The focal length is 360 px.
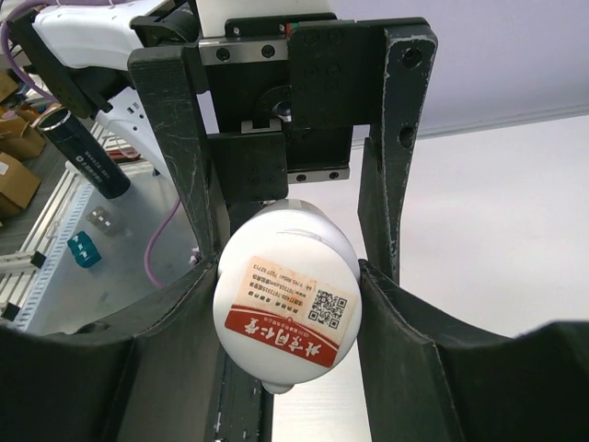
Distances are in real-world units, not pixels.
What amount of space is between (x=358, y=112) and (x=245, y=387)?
459 millimetres

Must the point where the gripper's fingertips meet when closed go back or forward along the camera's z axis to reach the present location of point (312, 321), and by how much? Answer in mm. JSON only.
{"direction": "back", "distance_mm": 54}

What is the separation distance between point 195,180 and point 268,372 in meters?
0.094

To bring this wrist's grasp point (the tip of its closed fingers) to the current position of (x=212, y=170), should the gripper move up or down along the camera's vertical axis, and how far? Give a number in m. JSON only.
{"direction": "up", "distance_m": 0.041}

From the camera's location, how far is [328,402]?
0.476 m

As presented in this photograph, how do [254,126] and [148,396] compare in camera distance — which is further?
[254,126]

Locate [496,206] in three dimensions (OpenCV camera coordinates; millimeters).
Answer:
(333, -23, 595)

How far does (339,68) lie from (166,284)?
0.587 m

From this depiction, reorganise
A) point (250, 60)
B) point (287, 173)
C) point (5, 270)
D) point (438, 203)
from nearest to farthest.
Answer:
point (250, 60), point (287, 173), point (438, 203), point (5, 270)

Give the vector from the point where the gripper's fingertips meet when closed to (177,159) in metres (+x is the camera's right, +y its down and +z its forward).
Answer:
(-0.050, -0.045, 0.009)

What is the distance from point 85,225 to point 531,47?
97.2 centimetres

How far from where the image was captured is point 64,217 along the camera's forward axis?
831mm

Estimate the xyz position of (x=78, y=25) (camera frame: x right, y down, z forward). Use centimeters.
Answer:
(-19.8, -17.8, 32.5)

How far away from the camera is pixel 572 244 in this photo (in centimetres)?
52.7

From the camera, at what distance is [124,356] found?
0.198 ft

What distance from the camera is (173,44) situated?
10.01 inches

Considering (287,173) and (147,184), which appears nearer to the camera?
(287,173)

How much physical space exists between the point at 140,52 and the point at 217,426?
0.492 meters

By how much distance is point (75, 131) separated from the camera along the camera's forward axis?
0.700 m

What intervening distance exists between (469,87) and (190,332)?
794 mm

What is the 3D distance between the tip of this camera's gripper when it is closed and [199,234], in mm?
46

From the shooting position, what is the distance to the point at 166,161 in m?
0.159

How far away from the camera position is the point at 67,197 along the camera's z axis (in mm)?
876

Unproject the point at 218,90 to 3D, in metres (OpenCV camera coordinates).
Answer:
(-0.037, -0.063, 0.174)

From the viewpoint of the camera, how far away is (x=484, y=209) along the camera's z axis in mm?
597

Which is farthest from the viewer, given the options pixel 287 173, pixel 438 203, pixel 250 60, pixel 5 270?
pixel 5 270

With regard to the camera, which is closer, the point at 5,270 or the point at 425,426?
the point at 425,426
